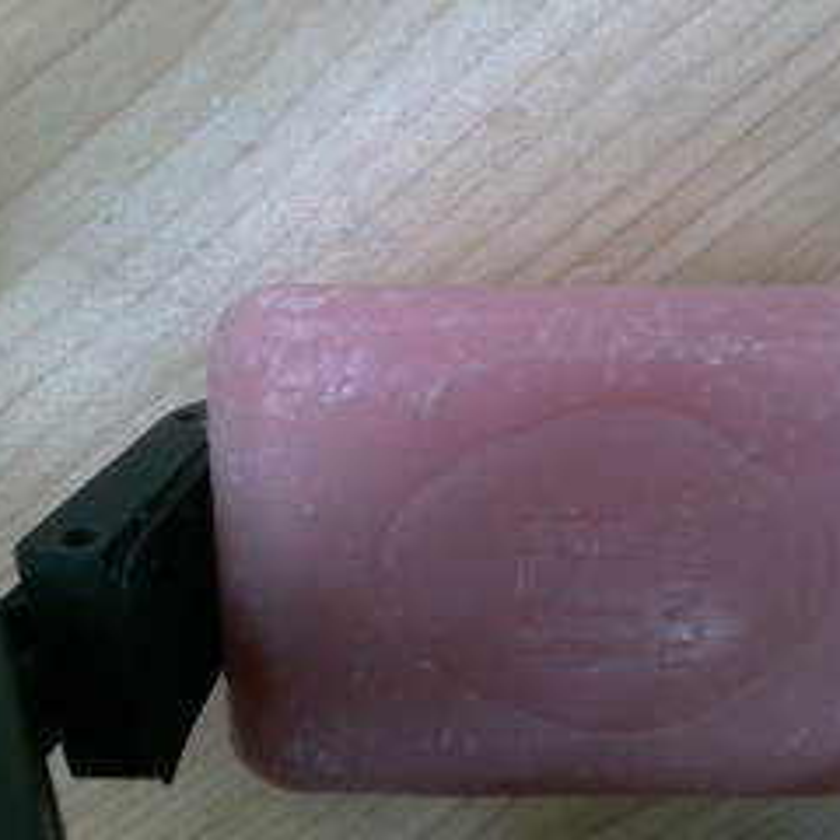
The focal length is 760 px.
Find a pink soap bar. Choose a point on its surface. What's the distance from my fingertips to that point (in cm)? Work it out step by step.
Where the fingertips would meet: pixel (568, 434), depth ≈ 11.2 cm
Pink soap bar: pixel (607, 509), depth ≈ 6.3 cm
Ahead = object depth - fingertip depth = 6.3 - 11.2 = -4.9 cm
Right of the fingertips ≈ -0.1 cm
Down from the fingertips ≈ 0.5 cm
Total distance = √(ahead² + right² + down²) = √((-4.9)² + (-0.1)² + 0.5²) = 4.9 cm
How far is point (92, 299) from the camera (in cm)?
9.7
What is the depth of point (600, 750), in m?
0.07
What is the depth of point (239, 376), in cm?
6.3
